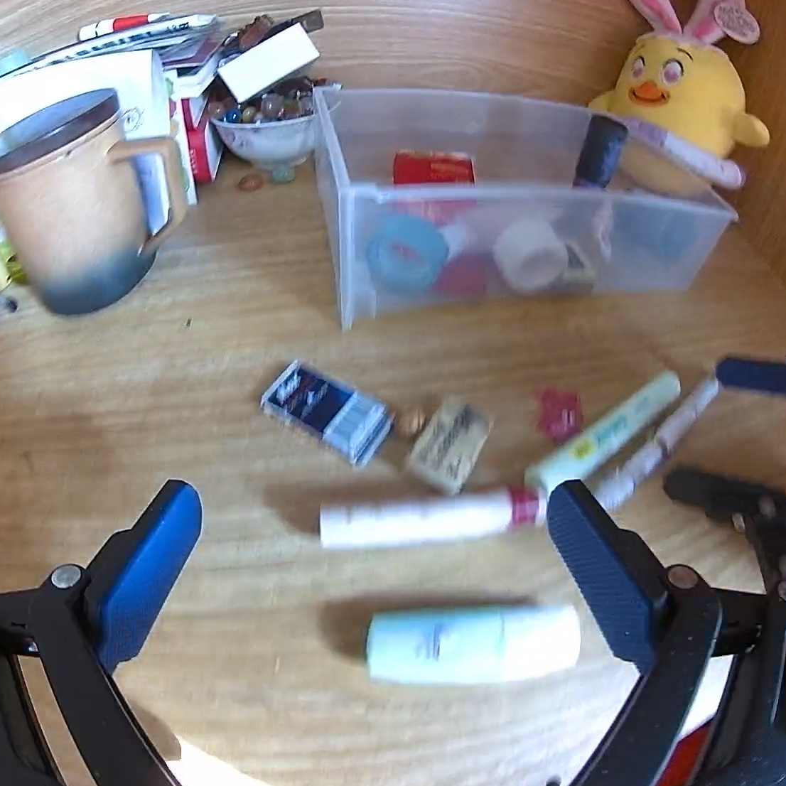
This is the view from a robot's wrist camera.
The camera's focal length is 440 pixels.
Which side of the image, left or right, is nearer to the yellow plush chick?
Right.
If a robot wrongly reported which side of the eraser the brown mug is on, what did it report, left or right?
Right.
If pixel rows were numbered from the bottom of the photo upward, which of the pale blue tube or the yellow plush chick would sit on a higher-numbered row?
The yellow plush chick.
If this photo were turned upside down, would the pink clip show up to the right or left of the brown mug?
Left.
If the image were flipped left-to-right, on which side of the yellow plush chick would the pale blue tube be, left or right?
Right.
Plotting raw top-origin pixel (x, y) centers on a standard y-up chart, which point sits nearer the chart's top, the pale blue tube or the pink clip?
The pale blue tube.
